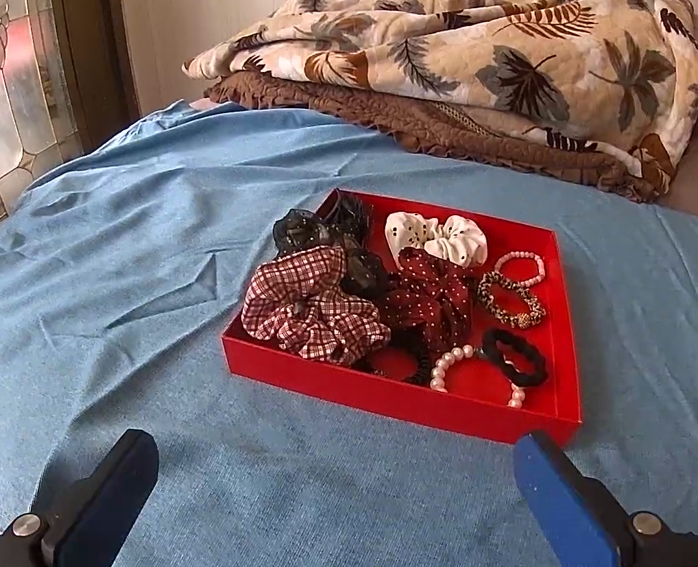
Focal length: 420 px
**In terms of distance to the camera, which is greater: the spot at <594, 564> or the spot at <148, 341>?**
the spot at <148, 341>

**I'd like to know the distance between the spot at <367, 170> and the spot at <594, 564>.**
22 inches

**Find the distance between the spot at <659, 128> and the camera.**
20 inches

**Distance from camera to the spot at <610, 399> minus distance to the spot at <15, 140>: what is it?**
-19 inches

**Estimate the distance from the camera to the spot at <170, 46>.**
41 inches

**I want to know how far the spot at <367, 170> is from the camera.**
23 inches

